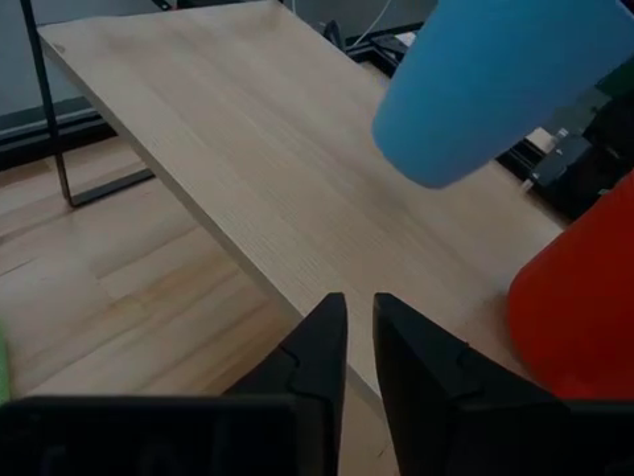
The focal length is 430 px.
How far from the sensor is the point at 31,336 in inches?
11.10

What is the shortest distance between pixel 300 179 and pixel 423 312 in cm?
9.8

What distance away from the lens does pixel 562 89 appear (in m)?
0.171

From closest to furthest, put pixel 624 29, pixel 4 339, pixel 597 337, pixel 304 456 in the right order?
pixel 304 456, pixel 624 29, pixel 597 337, pixel 4 339

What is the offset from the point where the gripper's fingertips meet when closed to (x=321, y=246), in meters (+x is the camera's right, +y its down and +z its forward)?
(-0.009, -0.016, 0.108)

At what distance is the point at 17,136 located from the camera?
358 millimetres

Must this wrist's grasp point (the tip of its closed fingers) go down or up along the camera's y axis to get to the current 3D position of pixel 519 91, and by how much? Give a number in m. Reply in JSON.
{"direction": "up", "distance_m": 0.080}

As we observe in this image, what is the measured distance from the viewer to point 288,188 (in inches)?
9.23

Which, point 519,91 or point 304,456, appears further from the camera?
point 519,91

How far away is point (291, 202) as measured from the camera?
0.228 m

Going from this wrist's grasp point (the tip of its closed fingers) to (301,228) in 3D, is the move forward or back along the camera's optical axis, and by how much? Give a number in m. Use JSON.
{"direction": "forward", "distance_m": 0.111}

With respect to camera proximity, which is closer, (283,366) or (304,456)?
(304,456)

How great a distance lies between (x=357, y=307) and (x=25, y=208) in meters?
0.290

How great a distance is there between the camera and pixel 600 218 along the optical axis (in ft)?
0.571

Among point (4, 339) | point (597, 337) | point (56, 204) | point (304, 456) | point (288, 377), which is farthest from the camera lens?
point (56, 204)

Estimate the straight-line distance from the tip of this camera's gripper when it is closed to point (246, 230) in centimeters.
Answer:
11.1

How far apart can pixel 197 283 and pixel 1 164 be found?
0.618 feet

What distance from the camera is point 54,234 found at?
333mm

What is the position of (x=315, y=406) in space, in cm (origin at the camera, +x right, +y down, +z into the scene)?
(0.0, 2.1, 5.2)

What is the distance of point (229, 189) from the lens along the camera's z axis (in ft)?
0.721

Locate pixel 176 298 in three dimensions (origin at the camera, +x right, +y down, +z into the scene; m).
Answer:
(-0.108, 0.046, 0.329)

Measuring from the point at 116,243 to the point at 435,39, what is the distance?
0.279 m

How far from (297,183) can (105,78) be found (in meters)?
0.122

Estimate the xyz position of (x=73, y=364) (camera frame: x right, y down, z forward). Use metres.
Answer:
(-0.159, 0.083, 0.279)

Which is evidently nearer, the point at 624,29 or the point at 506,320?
the point at 624,29

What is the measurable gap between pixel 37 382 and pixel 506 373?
0.295m

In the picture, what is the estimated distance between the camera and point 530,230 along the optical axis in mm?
284
